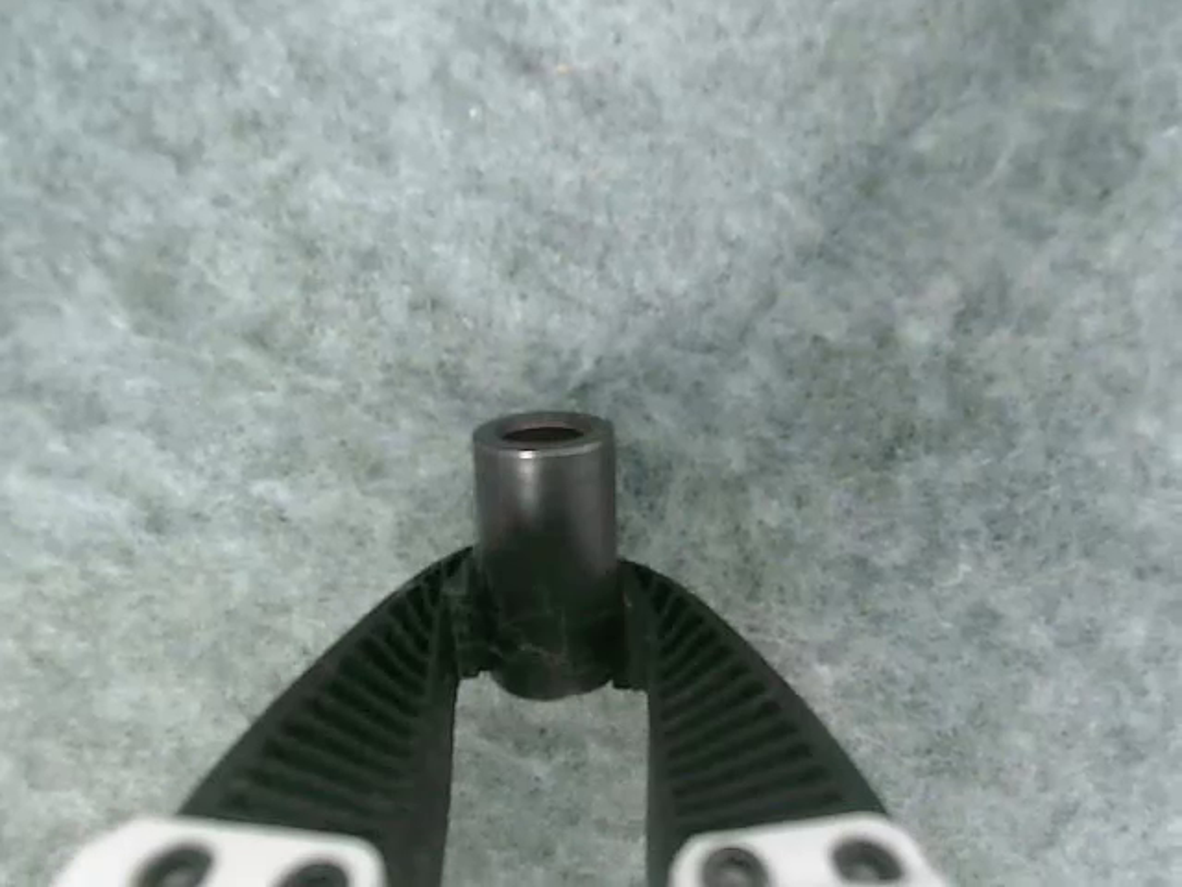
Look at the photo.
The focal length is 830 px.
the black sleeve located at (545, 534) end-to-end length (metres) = 0.038
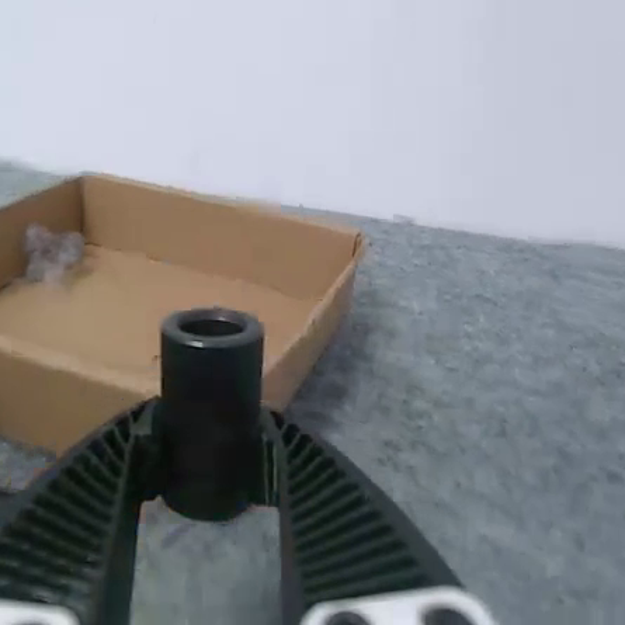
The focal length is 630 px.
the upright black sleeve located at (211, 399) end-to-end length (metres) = 0.039
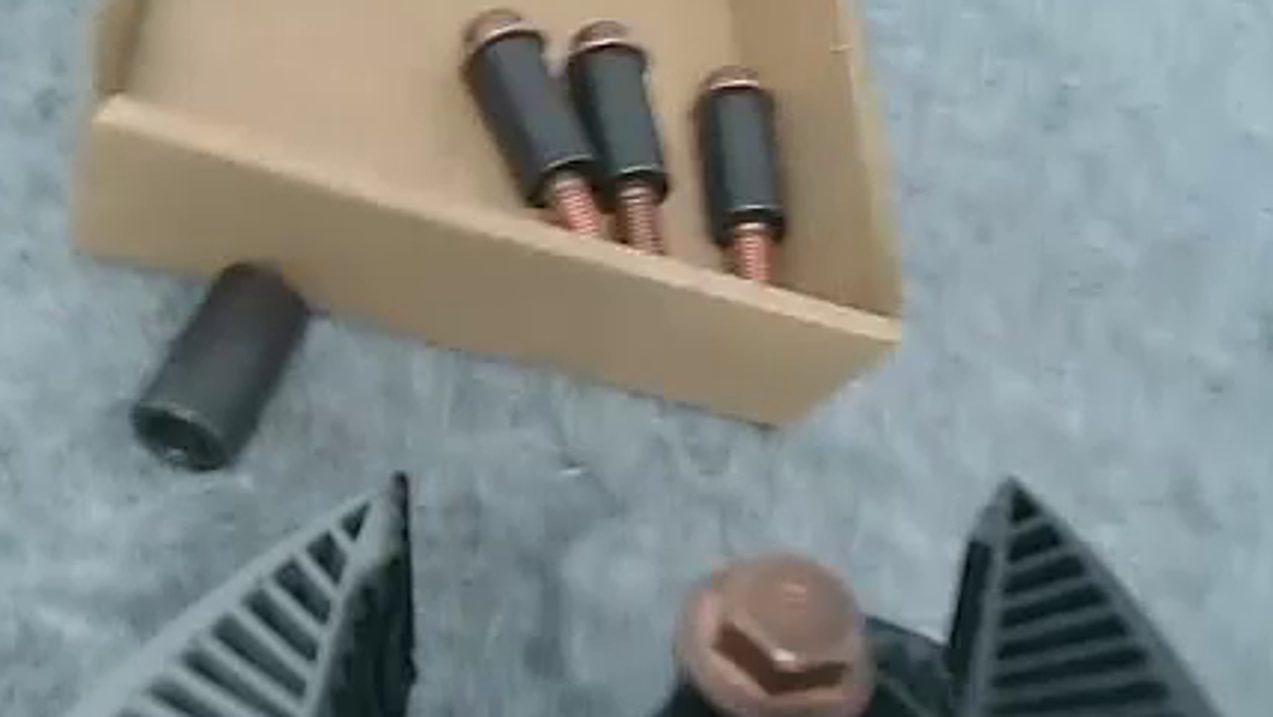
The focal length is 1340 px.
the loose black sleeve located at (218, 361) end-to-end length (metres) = 0.039
